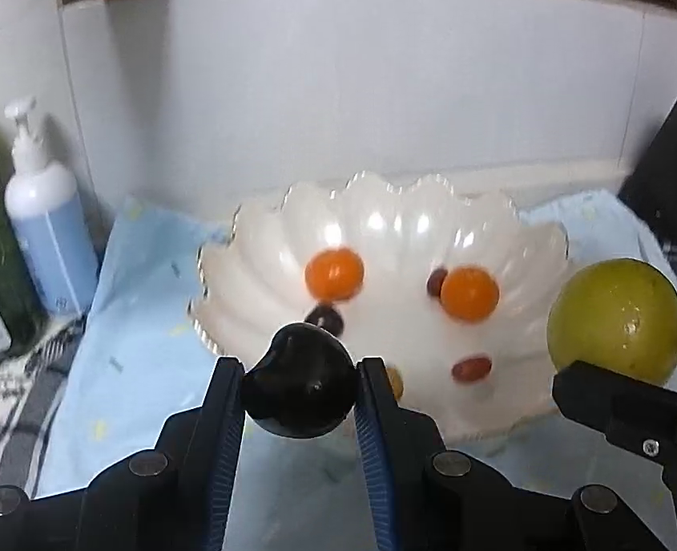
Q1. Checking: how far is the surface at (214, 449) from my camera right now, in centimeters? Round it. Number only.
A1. 8

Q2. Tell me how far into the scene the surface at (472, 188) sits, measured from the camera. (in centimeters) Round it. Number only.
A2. 48

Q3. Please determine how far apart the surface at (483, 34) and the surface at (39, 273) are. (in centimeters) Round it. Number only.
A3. 43

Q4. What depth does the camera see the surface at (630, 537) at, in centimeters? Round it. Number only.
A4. 6

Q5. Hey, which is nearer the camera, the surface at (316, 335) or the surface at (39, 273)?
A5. surface at (316, 335)

